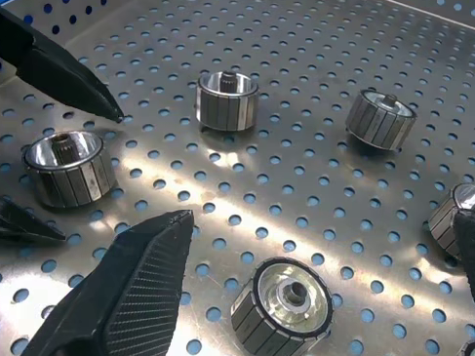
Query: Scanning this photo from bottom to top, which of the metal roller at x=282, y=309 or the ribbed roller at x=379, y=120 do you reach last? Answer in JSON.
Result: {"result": "the ribbed roller"}
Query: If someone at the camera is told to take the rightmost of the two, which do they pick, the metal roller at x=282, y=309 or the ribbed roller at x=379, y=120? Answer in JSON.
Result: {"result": "the ribbed roller"}
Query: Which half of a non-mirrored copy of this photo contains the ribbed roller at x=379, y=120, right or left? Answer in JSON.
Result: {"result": "right"}
